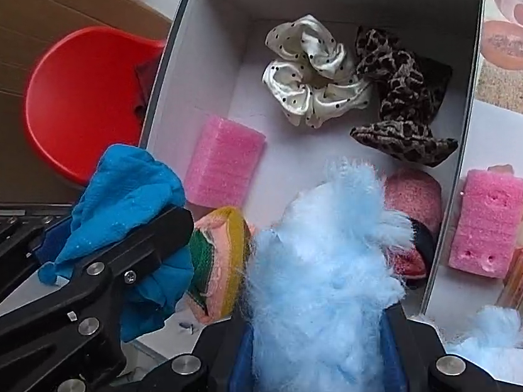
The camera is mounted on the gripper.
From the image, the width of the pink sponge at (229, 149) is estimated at 52 millimeters.
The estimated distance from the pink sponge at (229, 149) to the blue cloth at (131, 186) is 151 millimeters.
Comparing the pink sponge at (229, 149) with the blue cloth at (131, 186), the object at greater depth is the pink sponge.
